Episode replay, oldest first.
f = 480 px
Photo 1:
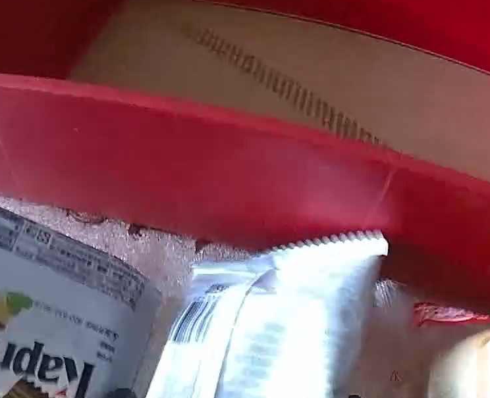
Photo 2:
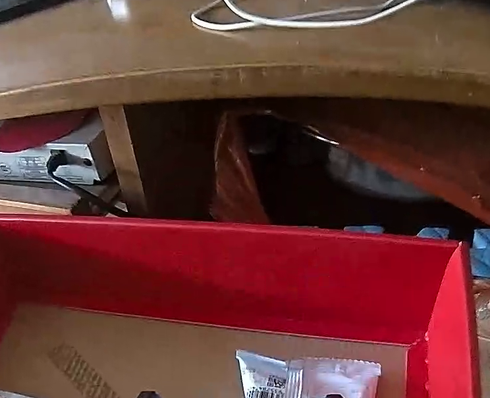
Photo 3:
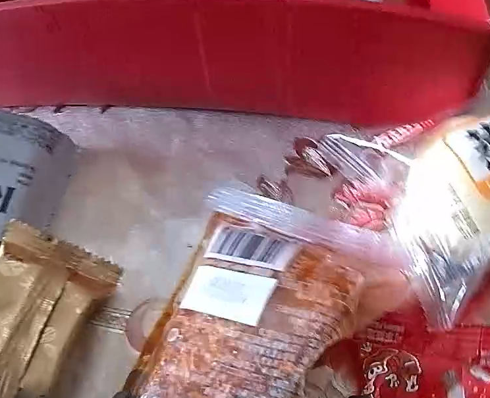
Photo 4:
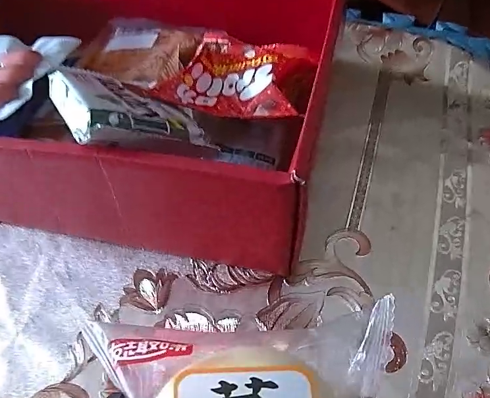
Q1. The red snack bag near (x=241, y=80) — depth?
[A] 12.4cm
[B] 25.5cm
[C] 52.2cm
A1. [B]

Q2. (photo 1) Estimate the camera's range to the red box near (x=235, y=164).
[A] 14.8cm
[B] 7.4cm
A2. [A]

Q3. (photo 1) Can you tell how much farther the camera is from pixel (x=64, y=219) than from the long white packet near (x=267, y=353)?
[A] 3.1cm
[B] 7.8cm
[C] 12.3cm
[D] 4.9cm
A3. [B]

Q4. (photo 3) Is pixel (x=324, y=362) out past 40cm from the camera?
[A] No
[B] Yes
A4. [A]

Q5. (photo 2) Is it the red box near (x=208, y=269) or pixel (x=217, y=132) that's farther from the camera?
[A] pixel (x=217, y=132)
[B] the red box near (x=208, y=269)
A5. [A]

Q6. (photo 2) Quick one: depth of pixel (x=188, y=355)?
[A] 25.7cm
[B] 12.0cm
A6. [A]

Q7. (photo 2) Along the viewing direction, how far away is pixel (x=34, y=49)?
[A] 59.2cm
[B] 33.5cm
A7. [B]

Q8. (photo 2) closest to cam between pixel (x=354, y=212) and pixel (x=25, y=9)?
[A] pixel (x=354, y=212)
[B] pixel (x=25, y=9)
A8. [A]

